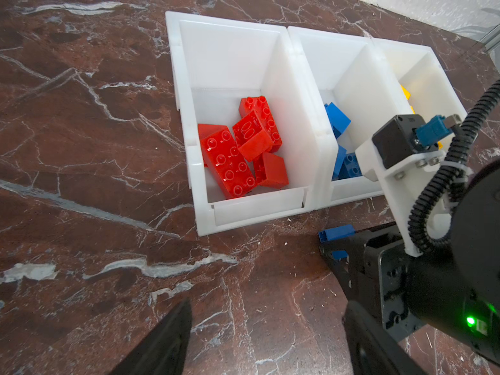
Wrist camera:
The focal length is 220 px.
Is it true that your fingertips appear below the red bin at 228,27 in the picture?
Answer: yes
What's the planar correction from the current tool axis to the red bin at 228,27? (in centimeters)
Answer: left: 3.5cm, up: 12.6cm
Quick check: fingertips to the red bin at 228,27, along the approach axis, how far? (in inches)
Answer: roughly 7.5in
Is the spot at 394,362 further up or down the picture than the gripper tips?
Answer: down
